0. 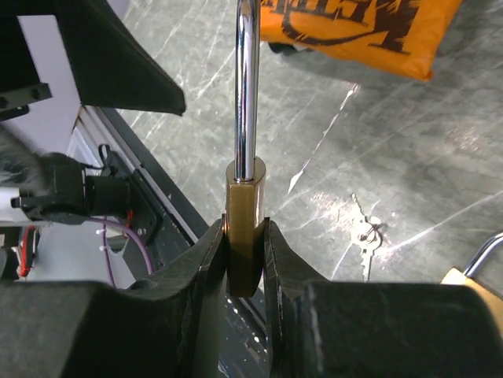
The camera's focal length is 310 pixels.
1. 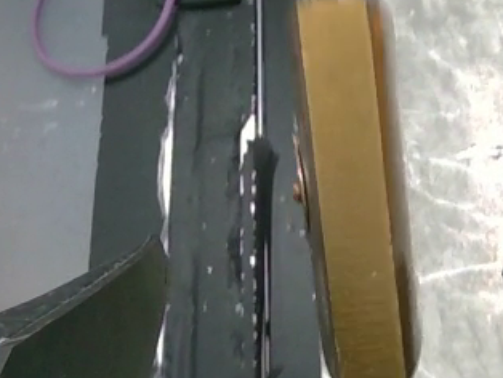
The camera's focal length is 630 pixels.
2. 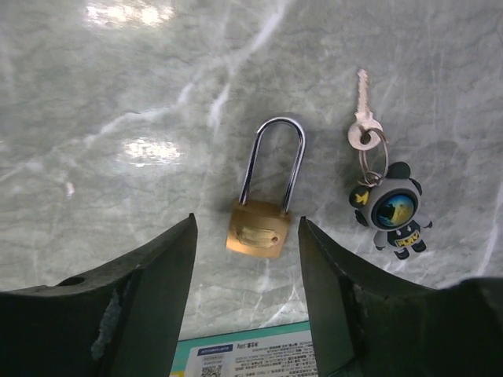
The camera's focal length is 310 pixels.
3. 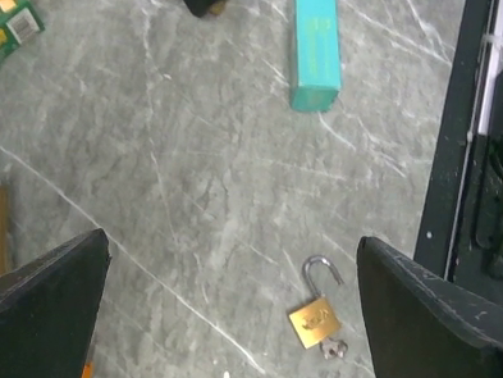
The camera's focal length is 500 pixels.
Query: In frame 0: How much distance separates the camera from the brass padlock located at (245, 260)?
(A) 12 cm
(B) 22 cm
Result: (A)
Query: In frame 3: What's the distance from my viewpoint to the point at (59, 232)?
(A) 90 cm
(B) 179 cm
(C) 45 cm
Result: (C)
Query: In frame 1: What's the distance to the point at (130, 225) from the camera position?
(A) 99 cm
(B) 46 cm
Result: (B)
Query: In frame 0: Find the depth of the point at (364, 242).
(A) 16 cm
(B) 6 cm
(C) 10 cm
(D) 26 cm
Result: (D)
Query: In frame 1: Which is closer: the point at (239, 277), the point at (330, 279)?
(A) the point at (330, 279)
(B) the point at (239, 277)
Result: (A)
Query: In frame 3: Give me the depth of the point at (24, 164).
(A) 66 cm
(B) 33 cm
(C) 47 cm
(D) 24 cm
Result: (C)
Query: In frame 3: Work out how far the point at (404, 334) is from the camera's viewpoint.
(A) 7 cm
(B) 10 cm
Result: (B)
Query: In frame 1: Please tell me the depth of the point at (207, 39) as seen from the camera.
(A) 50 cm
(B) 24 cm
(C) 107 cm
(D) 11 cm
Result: (A)
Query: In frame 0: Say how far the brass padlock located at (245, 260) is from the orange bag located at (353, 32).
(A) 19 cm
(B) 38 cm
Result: (A)
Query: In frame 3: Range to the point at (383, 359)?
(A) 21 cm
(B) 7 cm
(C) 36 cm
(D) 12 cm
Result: (D)
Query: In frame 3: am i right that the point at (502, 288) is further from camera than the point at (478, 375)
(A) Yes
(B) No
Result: (A)
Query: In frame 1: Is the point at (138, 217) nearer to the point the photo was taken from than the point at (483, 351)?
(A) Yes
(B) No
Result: (B)
